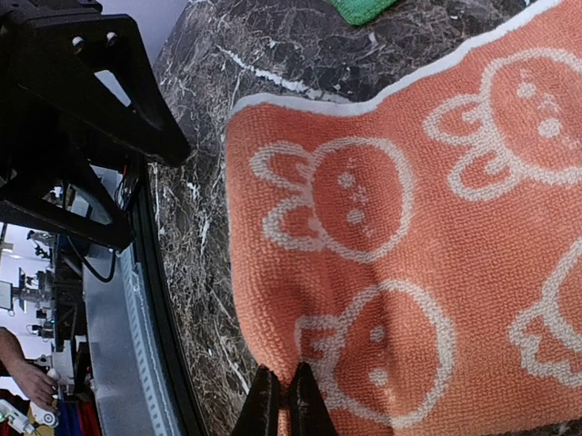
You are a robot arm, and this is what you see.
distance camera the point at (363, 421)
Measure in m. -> 0.081m.
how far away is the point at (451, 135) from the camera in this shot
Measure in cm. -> 9.0cm.
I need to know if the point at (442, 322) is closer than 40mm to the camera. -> No.
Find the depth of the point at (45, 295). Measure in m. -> 2.388m.
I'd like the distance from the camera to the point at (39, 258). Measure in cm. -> 275.6cm.
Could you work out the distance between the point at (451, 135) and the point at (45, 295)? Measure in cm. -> 340.8cm.
